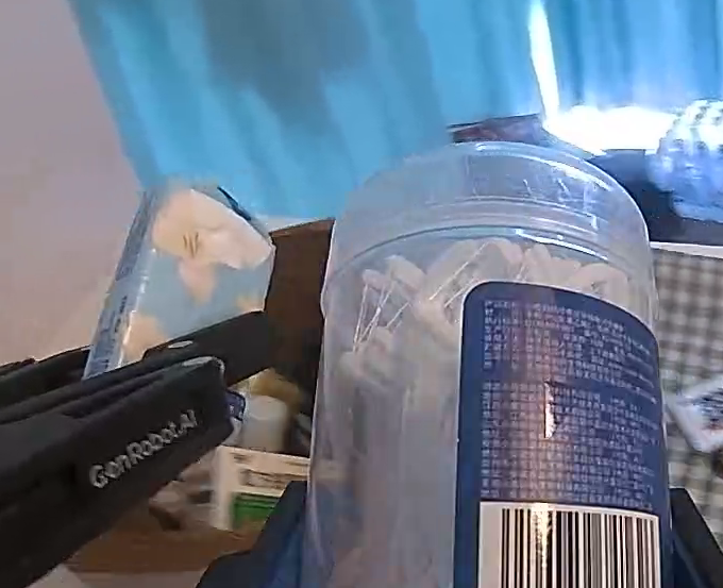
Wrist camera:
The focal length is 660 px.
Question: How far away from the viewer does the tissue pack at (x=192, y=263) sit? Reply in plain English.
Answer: The tissue pack at (x=192, y=263) lies at roughly 7.8 inches from the camera.

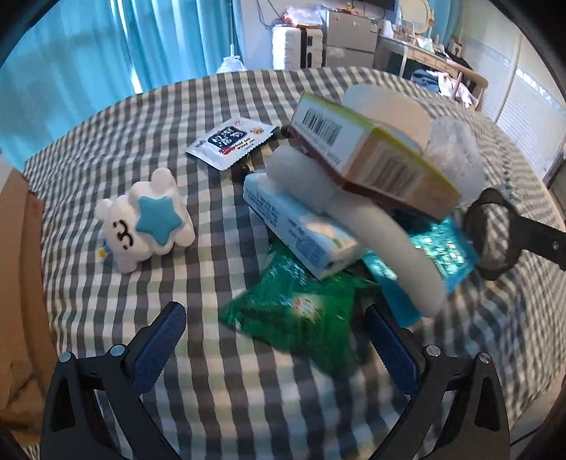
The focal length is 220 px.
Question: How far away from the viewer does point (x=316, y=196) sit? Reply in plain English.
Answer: Point (x=316, y=196) lies at roughly 3.7 inches from the camera.

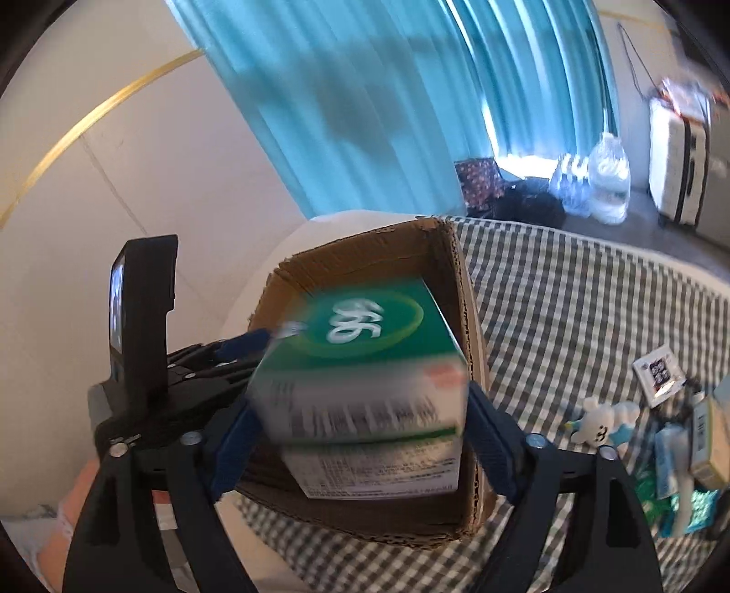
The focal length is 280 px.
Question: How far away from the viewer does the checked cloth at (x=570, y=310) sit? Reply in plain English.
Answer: The checked cloth at (x=570, y=310) lies at roughly 10.8 inches from the camera.

